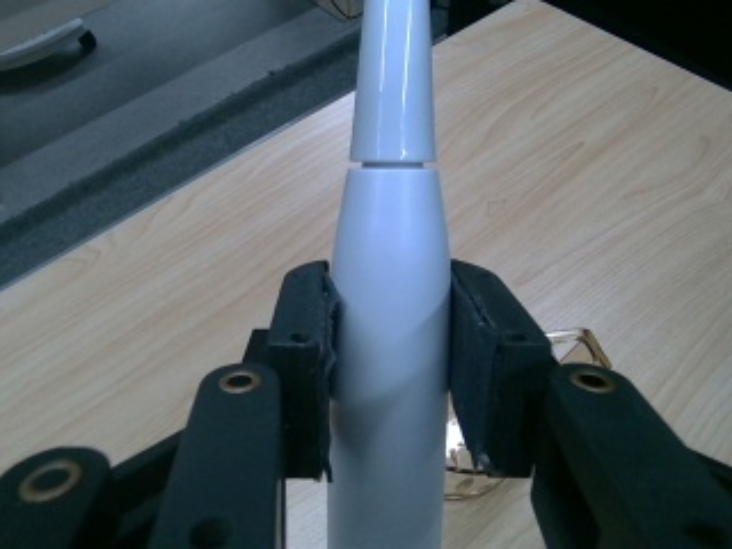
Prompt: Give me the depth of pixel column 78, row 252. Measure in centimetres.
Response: 38.0 centimetres.

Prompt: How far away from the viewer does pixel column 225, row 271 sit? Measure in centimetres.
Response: 36.4 centimetres.

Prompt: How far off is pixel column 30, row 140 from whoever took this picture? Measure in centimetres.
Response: 133.6 centimetres.

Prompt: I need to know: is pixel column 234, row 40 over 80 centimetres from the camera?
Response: Yep.

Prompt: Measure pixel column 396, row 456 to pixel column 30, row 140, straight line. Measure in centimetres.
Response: 161.7 centimetres.

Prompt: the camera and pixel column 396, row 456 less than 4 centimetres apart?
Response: Nope.

